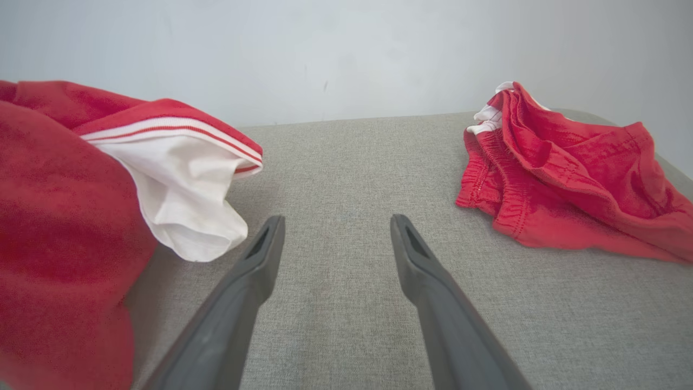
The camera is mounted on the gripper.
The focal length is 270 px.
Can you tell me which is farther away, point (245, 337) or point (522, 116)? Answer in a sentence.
It would be point (522, 116).
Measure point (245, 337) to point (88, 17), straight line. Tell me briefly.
Looks like 25.8 inches.
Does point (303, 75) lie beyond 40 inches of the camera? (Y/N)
N.
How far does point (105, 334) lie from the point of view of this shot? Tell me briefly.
Approximately 5.3 inches.
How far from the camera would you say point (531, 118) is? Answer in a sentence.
It's 7.9 inches away.
